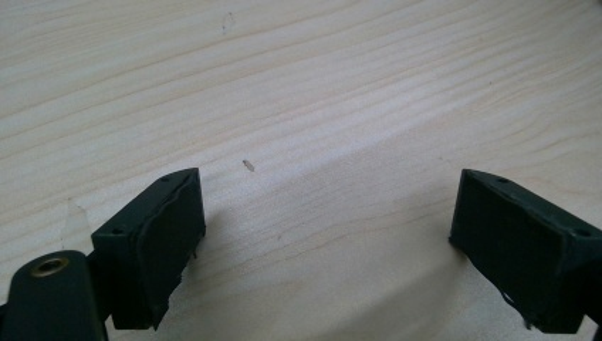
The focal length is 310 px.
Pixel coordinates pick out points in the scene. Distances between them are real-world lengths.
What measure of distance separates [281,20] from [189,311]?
0.132 meters

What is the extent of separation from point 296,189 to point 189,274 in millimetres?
44

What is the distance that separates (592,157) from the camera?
0.373 feet

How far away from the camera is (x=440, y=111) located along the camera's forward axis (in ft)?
0.407

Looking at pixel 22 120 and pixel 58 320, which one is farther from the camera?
pixel 22 120

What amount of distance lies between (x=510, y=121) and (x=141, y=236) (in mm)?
134

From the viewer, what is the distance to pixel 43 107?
0.127 meters

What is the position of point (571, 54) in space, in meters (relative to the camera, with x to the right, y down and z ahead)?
(0.124, -0.052, 0.139)

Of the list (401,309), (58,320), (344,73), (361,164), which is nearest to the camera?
(58,320)

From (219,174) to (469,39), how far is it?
0.428 ft

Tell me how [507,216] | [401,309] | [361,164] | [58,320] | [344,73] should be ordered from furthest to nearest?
[344,73] > [361,164] > [401,309] > [507,216] > [58,320]

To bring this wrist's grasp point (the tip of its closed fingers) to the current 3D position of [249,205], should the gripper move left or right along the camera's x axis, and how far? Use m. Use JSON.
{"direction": "left", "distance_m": 0.028}

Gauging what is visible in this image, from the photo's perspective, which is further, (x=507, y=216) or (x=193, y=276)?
(x=193, y=276)

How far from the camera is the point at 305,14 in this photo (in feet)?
0.502

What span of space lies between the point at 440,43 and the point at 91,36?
16.7 centimetres

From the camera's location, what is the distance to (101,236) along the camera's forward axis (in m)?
0.059

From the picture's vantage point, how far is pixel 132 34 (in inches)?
5.80

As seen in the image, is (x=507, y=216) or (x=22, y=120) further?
(x=22, y=120)

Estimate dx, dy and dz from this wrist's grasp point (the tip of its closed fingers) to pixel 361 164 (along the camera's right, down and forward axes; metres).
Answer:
(0.012, -0.009, 0.000)

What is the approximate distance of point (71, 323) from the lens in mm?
47

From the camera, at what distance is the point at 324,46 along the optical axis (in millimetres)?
142

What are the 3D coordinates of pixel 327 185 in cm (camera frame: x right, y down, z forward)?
(1.0, 0.6, 10.9)

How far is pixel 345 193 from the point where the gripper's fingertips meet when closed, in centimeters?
0.8

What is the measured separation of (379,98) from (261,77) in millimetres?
51

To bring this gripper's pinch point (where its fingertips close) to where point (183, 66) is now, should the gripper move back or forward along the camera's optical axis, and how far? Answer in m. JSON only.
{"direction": "forward", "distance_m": 0.024}

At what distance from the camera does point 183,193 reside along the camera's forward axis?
0.258 feet

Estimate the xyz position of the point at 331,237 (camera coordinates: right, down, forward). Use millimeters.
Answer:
(10, 22, 100)
